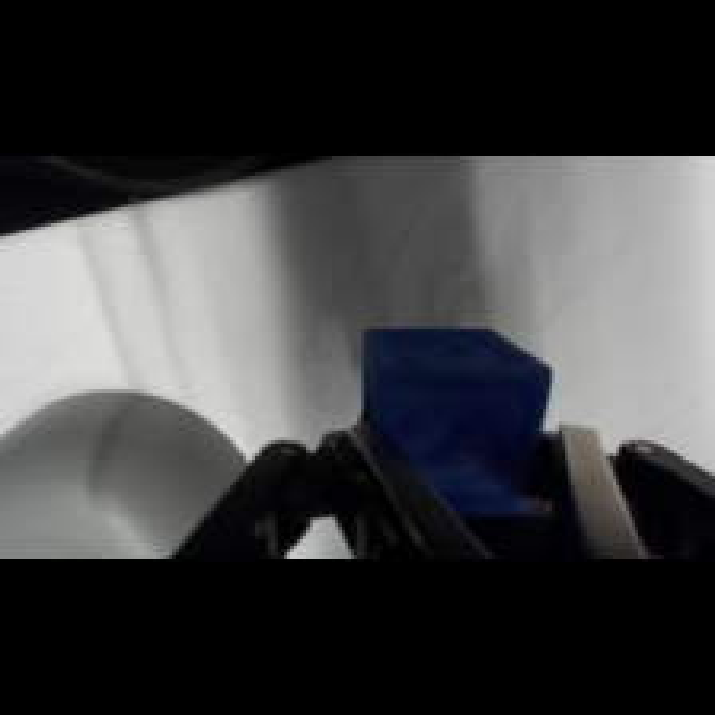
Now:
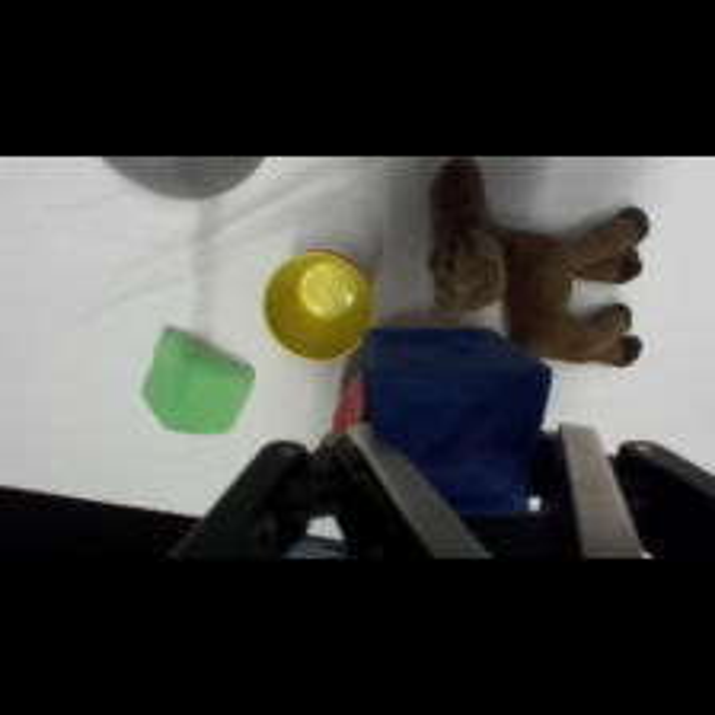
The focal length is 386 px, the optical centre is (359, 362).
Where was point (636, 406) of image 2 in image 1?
out of view
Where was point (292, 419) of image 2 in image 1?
out of view
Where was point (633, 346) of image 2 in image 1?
out of view
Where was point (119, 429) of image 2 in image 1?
out of view
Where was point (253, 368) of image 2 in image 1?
out of view
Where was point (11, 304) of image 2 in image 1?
out of view
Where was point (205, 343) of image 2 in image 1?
out of view
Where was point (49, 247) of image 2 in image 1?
out of view
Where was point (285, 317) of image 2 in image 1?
out of view
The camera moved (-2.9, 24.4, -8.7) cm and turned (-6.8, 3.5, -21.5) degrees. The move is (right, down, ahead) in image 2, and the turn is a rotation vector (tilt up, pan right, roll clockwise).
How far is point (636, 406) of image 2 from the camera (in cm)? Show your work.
In image 1: out of view, so can't triangulate
Depth by eye ≈ 39.4 cm
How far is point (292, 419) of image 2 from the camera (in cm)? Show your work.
In image 1: out of view, so can't triangulate
Depth by eye ≈ 41.1 cm
